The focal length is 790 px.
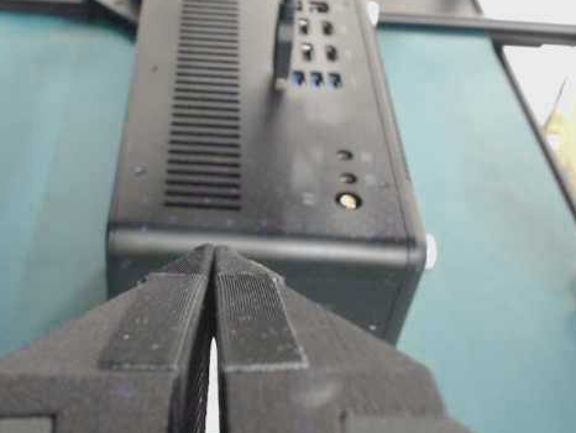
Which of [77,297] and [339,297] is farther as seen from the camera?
[77,297]

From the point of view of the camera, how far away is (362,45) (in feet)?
1.260

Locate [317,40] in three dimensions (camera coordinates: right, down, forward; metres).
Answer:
(0.014, -0.084, 0.381)

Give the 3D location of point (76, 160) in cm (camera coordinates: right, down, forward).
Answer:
(-15.7, -4.2, 57.6)

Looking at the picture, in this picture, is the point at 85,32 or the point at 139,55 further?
the point at 85,32

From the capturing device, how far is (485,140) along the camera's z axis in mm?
670

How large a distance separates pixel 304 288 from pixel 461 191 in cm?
35.0

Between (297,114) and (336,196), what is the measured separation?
0.052m

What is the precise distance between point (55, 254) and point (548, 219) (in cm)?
36.4

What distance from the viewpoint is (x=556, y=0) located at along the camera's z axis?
2.843 ft

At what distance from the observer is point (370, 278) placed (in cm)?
29.2

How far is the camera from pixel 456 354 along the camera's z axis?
1.641 feet

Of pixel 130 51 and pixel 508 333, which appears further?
pixel 130 51

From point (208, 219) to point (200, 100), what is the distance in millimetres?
73

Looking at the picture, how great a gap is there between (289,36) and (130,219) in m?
0.114

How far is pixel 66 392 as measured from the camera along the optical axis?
78 mm

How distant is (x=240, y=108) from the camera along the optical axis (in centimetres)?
33.5

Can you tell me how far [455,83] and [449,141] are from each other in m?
0.090

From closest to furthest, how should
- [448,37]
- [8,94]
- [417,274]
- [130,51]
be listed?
[417,274] → [8,94] → [130,51] → [448,37]

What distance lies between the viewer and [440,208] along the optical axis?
1.968 feet

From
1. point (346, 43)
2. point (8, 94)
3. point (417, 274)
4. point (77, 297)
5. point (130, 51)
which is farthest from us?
point (130, 51)

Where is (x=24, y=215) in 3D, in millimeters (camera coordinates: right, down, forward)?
(-180, -1, 528)

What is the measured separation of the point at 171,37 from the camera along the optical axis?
0.367 metres
